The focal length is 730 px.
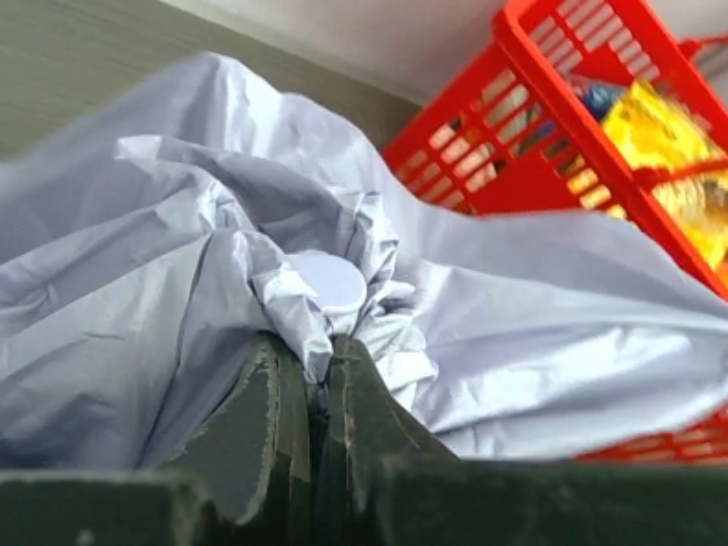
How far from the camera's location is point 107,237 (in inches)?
6.76

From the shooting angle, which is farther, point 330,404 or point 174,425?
point 174,425

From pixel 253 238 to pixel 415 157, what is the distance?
1.482ft

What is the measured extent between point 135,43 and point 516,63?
304 millimetres

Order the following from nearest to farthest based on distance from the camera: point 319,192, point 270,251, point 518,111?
point 270,251 < point 319,192 < point 518,111

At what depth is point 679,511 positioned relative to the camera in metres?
0.034

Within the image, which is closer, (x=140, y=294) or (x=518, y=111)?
(x=140, y=294)

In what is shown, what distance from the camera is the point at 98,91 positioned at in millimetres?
528

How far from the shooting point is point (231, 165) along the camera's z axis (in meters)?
0.181

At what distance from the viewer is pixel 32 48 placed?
0.505 meters

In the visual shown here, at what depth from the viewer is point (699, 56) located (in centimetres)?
88.4

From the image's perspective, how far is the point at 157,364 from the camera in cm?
15.0

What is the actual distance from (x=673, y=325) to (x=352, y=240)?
134 mm

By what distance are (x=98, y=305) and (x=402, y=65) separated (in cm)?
70.5

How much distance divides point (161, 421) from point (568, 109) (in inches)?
15.82

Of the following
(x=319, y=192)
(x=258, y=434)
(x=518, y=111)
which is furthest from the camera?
(x=518, y=111)

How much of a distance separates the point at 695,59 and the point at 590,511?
97.7 cm

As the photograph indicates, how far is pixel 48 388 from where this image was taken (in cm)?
15.7

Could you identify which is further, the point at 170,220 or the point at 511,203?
the point at 511,203

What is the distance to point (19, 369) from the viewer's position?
0.519ft

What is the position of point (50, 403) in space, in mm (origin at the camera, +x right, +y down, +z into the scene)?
(-70, 29, 158)

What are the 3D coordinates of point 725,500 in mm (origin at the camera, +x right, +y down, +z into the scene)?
(17, 11, 34)

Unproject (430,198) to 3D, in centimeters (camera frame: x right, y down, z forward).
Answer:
(5.4, -6.2, 60.3)
